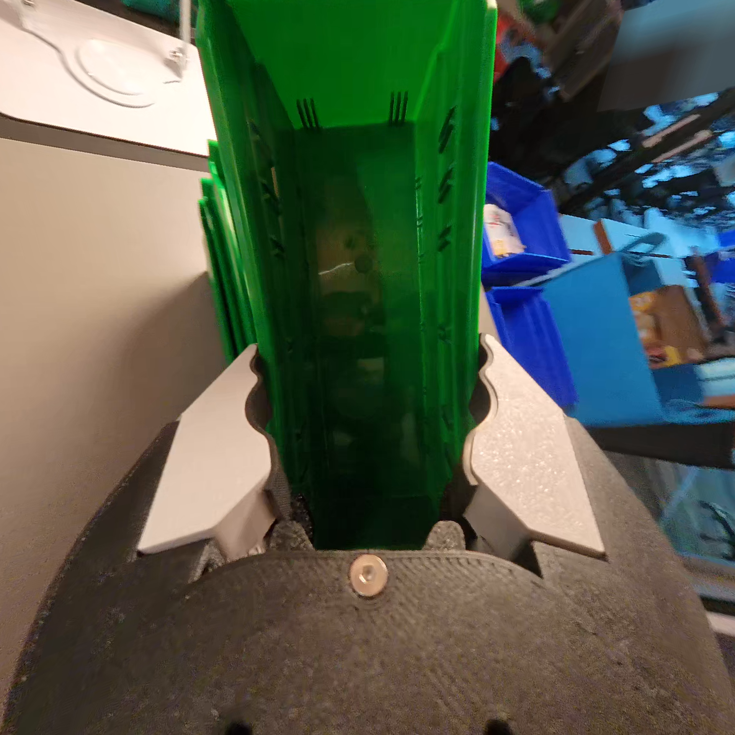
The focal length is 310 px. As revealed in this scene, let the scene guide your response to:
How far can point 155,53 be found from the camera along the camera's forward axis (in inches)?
14.78

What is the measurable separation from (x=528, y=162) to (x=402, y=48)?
2.236 meters

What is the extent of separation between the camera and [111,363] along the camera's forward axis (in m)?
0.290

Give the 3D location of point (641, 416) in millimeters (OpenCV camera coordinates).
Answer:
(577, 104, 649)

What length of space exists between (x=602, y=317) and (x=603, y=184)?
85.2 centimetres

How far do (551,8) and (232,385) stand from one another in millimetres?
2655

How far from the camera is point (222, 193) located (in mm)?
214

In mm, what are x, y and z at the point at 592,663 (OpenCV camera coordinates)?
(30, 40, 41)

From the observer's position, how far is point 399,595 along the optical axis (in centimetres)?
4.8

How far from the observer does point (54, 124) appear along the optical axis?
0.307 metres

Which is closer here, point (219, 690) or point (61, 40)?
point (219, 690)

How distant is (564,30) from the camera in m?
1.274

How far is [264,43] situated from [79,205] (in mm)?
297

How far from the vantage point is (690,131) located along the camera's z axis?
98.0cm

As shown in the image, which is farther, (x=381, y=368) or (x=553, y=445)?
(x=381, y=368)

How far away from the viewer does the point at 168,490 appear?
0.222 ft

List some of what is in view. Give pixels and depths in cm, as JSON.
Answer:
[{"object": "white printed label", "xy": [503, 234], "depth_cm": 77.1}]

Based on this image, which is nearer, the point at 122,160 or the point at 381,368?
the point at 381,368
